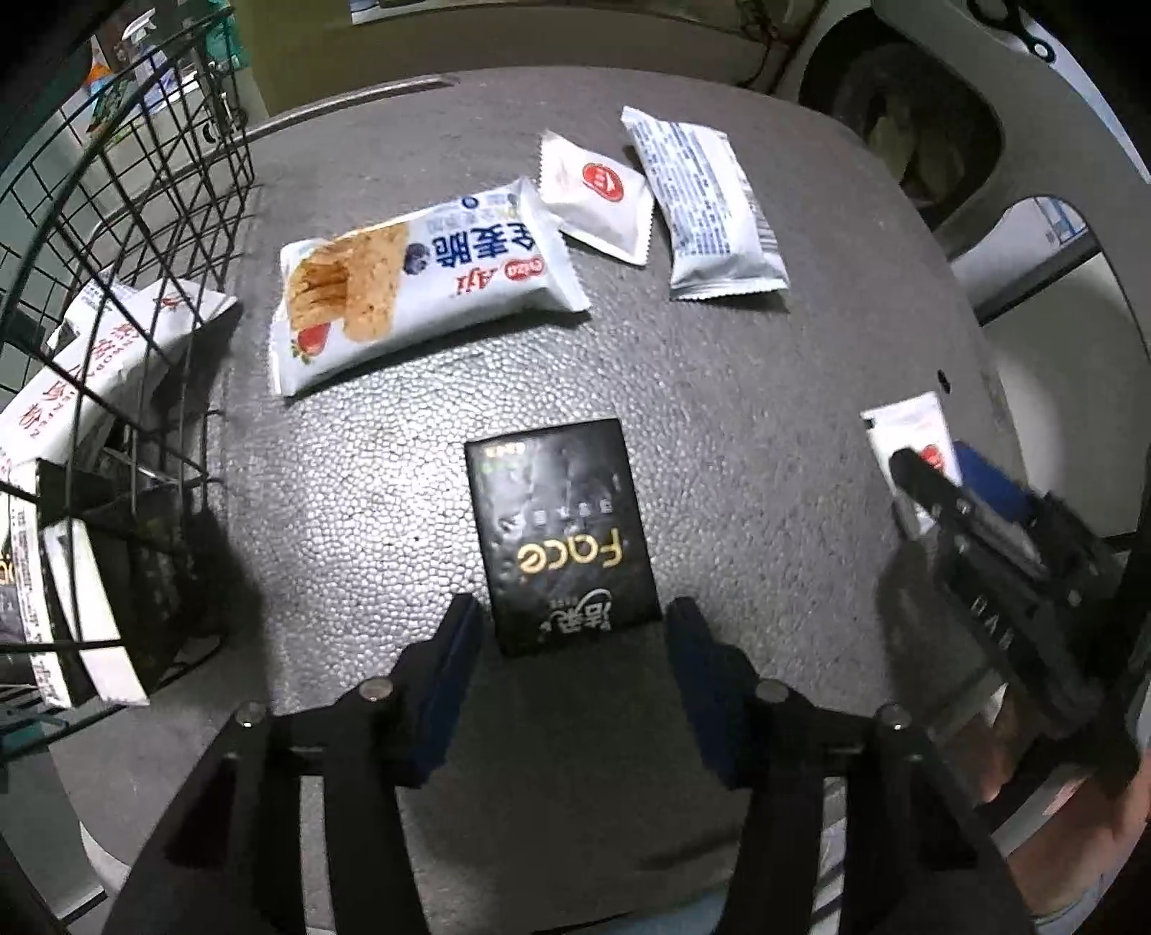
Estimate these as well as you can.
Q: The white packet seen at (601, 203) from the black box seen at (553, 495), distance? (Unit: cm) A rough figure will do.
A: Roughly 12 centimetres
